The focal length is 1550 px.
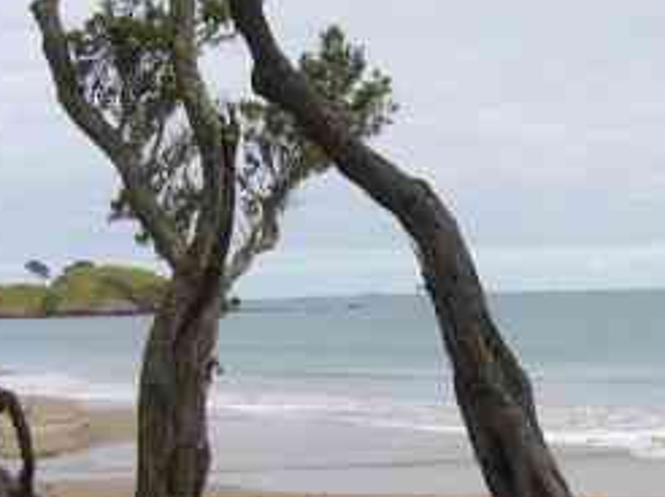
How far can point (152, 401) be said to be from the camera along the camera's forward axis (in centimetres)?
1045

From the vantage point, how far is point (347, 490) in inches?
940

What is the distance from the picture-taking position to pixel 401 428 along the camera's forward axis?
3536 centimetres

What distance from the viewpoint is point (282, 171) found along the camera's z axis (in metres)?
12.6

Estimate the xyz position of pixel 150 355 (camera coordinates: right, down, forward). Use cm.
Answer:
(-124, 73, 1063)

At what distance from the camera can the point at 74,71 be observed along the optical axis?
1154 cm

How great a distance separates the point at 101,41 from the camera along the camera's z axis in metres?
12.2

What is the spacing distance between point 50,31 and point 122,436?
22.9 meters

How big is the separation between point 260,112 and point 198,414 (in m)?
2.96

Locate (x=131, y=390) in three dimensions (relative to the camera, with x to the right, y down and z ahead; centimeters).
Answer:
(-648, 459, 5036)

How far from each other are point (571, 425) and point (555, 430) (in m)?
1.28

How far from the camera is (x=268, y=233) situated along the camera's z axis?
12.6 meters

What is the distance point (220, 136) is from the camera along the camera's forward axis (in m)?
9.75

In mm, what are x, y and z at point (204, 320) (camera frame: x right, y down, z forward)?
(-851, 478, 10374)

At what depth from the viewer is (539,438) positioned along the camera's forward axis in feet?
23.1
